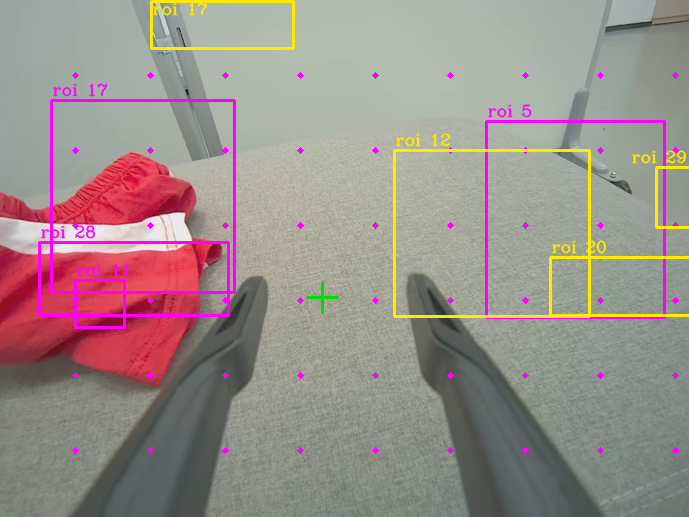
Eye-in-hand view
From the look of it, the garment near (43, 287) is 20.1 centimeters from the camera.
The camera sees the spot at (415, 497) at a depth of 14.6 centimeters.
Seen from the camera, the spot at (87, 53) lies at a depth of 58.2 centimeters.
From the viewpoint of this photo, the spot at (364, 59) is 72.3 centimeters away.
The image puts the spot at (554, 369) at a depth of 18.8 centimeters.
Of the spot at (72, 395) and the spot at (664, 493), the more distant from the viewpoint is the spot at (72, 395).
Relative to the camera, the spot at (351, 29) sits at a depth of 68.9 centimeters.
